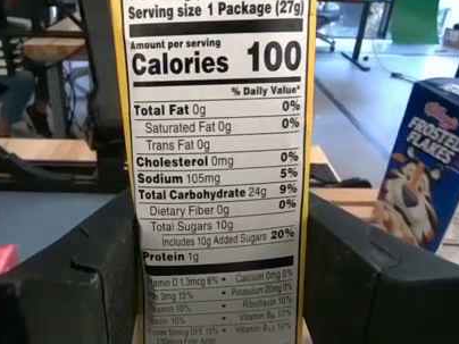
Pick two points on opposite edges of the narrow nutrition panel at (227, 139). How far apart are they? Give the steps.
Actual size ≈ 3.8 cm
Opposite edges: (126, 139), (309, 139)
Size in pixels = 309 - 126 = 183 px
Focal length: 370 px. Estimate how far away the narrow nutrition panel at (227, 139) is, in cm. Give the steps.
Distance = focal length * actual size / size in pixels = 370 * 3.8 / 183 = 7.7 cm
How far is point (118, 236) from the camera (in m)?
0.073
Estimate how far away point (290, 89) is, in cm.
7.4
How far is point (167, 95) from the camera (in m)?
0.075
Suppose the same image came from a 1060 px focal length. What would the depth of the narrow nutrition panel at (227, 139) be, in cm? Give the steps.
Distance = focal length * actual size / size in pixels = 1060 * 3.8 / 183 = 22.0 cm
